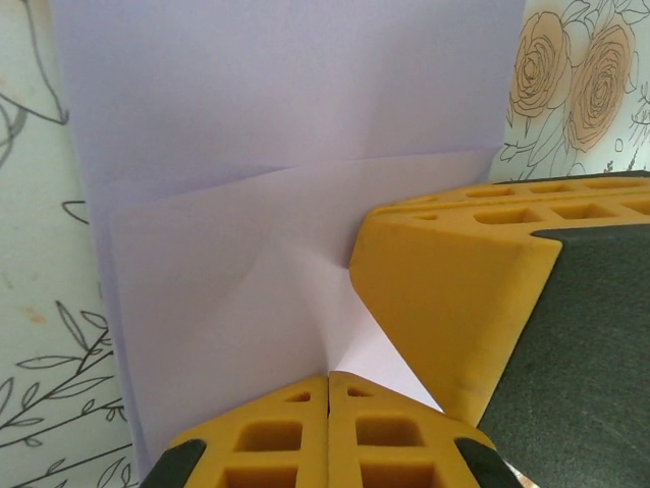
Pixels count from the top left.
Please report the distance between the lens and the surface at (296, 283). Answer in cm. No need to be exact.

8 cm

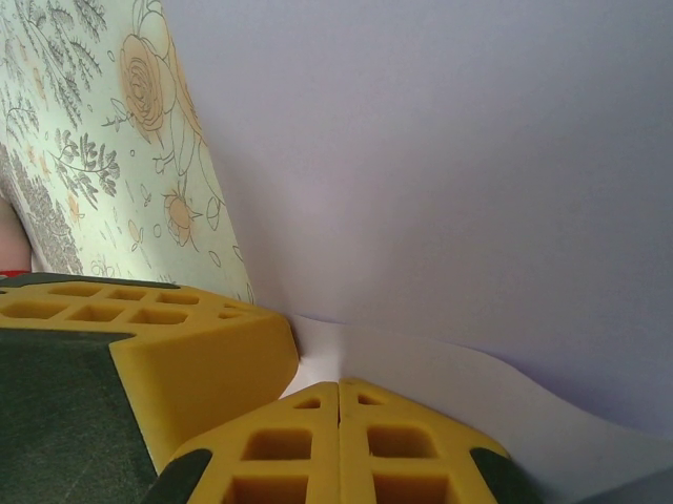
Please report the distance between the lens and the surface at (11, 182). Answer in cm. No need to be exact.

37 cm

